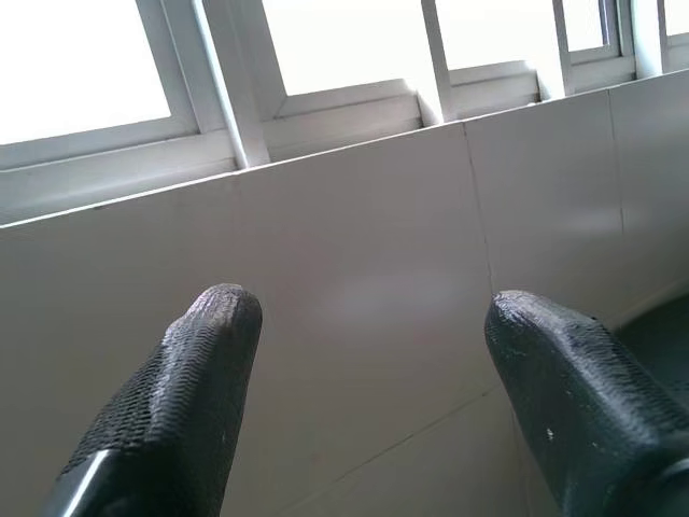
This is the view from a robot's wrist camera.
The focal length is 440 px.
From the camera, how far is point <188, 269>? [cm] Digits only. 26.0
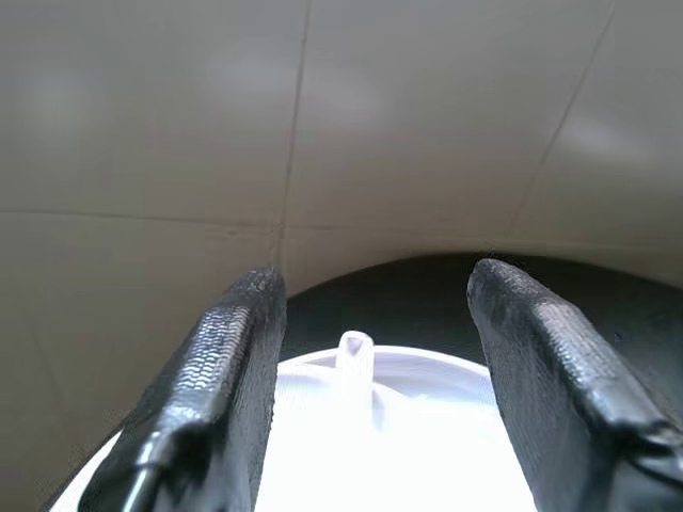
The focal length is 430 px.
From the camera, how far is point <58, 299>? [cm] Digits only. 32.9
